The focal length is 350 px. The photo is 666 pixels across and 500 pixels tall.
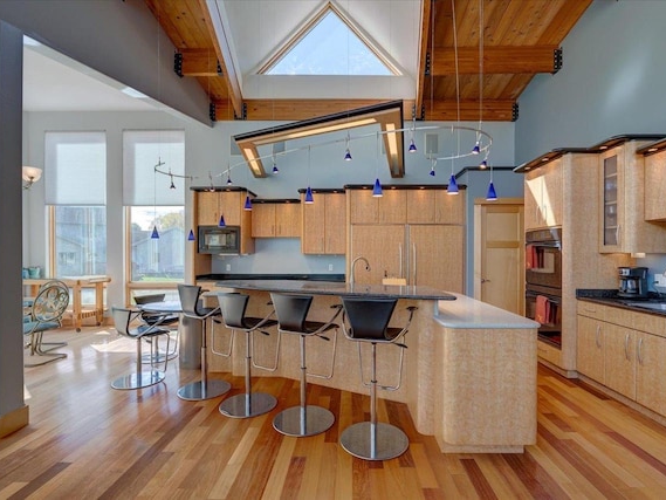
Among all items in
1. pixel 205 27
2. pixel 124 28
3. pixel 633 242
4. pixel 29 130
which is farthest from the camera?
pixel 29 130

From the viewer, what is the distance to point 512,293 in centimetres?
541

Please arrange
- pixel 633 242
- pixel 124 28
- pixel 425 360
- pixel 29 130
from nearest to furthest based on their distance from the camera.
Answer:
pixel 425 360 < pixel 633 242 < pixel 124 28 < pixel 29 130

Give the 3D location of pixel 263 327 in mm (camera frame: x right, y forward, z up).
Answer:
(-589, 3040, -663)

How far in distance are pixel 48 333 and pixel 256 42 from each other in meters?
5.93

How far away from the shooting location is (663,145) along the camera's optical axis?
2.96 metres

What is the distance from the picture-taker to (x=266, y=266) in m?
6.36

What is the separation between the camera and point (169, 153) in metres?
6.55

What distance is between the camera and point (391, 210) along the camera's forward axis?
5611 millimetres

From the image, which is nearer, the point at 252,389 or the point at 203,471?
the point at 203,471

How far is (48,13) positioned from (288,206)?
12.0 ft

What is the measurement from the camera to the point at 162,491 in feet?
6.65

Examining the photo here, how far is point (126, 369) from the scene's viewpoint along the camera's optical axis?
4.17 metres

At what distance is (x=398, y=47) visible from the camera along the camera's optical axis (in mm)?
5666

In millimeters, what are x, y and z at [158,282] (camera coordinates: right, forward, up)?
(-3220, 6614, -607)

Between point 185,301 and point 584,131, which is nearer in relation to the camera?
point 185,301

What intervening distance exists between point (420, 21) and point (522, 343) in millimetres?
4040

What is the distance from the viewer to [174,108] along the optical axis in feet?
16.8

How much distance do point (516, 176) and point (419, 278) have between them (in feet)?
7.55

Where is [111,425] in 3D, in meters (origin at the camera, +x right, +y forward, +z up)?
(-1.73, 2.81, -1.38)

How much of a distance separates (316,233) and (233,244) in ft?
4.47

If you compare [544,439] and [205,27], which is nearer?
[544,439]

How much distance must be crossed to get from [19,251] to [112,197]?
13.8ft
